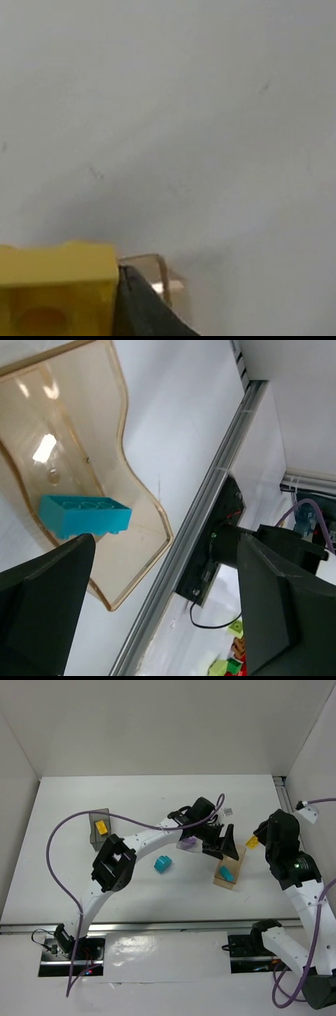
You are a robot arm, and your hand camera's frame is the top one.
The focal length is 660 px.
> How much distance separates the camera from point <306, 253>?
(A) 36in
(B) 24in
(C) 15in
C
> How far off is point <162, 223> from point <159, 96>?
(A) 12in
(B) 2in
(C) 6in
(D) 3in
D
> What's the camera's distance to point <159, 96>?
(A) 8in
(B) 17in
B
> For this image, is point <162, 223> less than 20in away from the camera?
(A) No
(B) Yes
B
